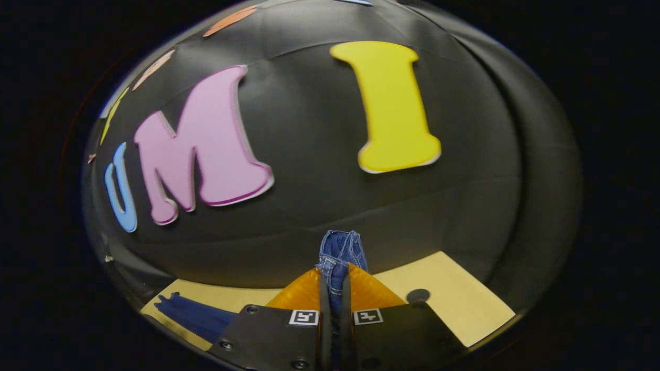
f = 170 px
<question>Need depth of the point at [214, 94] from the camera. Report lengths in centimetres. Leave out the unit.</question>
<answer>26.9</answer>
<question>What distance is the point at [312, 260] from the camera at in centimetres? Leave out the unit.</question>
<answer>41.8</answer>
<question>distance from camera to the point at [337, 108] in centimetres? Leave out the unit.</question>
<answer>32.3</answer>
<question>distance camera the point at [275, 157]
Report lengths in centimetres. Leave out the unit.</question>
<answer>33.6</answer>
<question>How much distance separates the camera from the point at [325, 208] in centimetres? Leave out the unit.</question>
<answer>38.1</answer>
